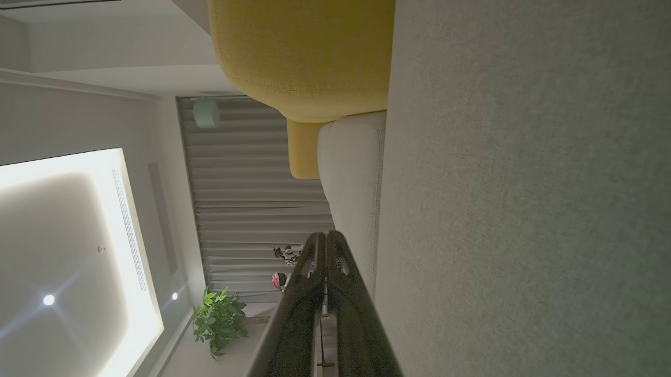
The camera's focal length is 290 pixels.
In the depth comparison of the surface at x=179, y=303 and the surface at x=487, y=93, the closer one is the surface at x=487, y=93.
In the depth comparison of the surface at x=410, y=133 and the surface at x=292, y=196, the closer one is the surface at x=410, y=133.
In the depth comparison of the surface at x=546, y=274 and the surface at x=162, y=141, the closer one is the surface at x=546, y=274.
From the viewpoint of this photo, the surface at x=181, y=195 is 3.81 m away.
